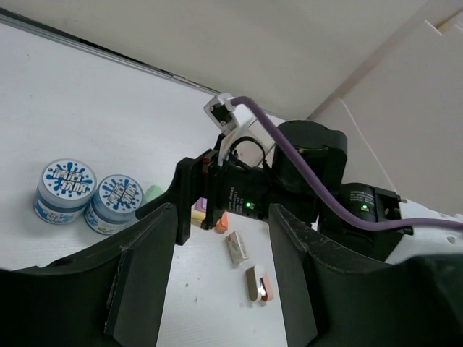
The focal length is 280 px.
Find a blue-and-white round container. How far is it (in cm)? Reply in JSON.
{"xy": [66, 187], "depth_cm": 34.8}
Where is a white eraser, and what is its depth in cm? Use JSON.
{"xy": [239, 253], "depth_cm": 51.5}
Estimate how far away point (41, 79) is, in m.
0.494
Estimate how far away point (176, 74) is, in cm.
75.7
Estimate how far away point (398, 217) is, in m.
0.283
